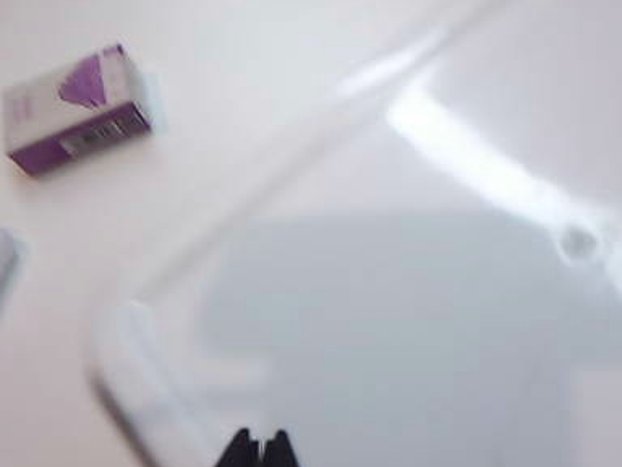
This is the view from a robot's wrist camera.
the surface at column 426, row 8 ↔ the box at pixel column 75, row 107 distance: 20.6cm.
direct distance the surface at column 41, row 86–the surface at column 266, row 0: 14.6cm.
the box at pixel column 75, row 107 distance from viewpoint: 41.0cm.
